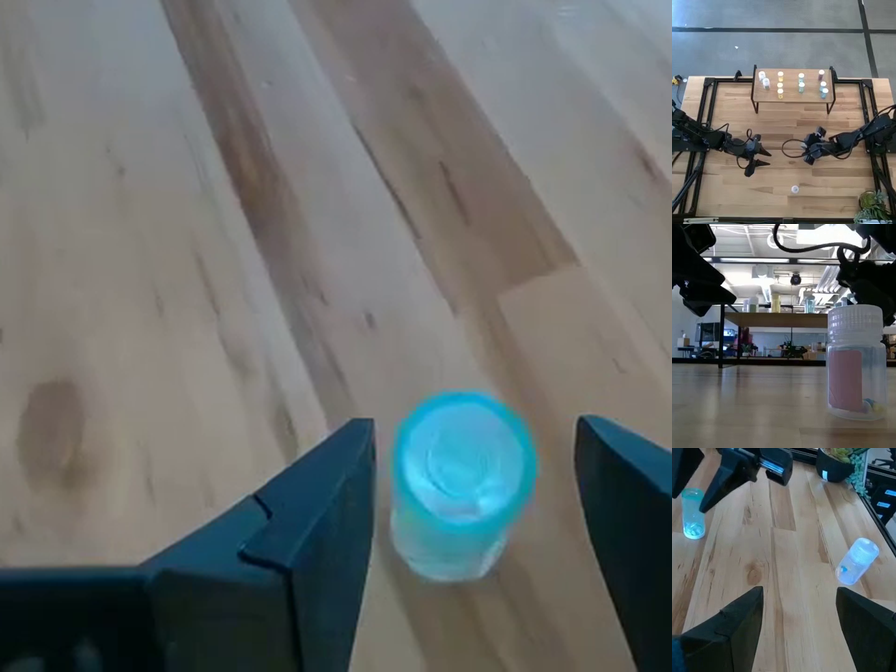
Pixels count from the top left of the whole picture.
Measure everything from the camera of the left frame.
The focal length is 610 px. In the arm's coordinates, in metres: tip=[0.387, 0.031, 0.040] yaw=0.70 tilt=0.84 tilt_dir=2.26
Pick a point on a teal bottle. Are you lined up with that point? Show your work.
Teal bottle: pixel (462, 480)
Spot straight below the gripper: (486, 439)
Offset right in the picture ≈ -0.005 m
Offset up in the picture ≈ -0.011 m
Picture right, in the arm's axes = (cos(yaw), sin(yaw)) = (cos(0.70), sin(0.70)) = (0.765, 0.644)
Picture up, in the arm's axes = (-sin(yaw), cos(yaw)) = (-0.644, 0.765)
Move = offset right · picture right + offset up · picture up = -0.005 · (0.765, 0.644) + (-0.011) · (-0.644, 0.765) = (0.003, -0.012) m
New position = tip + move = (0.387, 0.031) + (0.003, -0.012) = (0.390, 0.019) m
Distance to move = √(0.003² + (-0.012)²) = 0.012 m
Lined up (within 0.02 m)? 0.012 < 0.02, so yes
